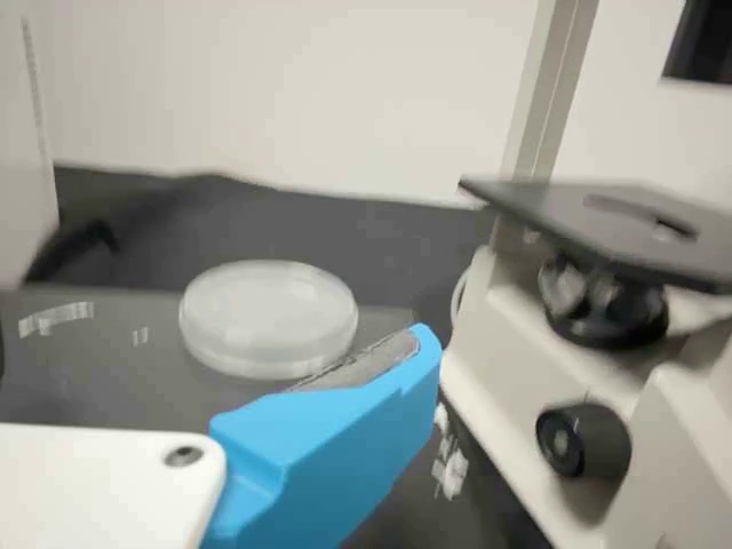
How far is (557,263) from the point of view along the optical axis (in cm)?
30.9

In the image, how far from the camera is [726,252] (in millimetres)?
256

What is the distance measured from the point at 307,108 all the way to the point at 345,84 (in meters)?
0.083

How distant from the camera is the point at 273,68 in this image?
88.3cm

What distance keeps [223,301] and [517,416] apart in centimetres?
21.6

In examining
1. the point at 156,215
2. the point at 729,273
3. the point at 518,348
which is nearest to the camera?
the point at 729,273

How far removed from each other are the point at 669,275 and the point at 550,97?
21.0 cm

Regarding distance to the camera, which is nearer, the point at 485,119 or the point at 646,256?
the point at 646,256

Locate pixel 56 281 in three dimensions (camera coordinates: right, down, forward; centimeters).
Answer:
(-33.7, 0.7, 55.7)

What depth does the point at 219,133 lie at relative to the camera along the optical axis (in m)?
0.947

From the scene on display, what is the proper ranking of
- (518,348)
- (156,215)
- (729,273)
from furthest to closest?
(156,215) → (518,348) → (729,273)

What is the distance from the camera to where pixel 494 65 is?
32.94 inches

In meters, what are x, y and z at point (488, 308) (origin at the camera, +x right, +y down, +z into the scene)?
(0.097, 0.025, 0.380)

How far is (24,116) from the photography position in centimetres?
46.8

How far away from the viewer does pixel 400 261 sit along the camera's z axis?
2.265 feet

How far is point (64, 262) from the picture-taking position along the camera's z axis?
0.570m

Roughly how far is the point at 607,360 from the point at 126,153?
0.955 m

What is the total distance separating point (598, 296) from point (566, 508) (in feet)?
0.425

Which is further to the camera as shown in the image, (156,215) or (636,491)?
(156,215)

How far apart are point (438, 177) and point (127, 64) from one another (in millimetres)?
602

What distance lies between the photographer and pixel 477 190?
1.132 feet

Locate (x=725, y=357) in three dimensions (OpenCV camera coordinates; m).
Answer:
(0.173, 0.039, 0.239)
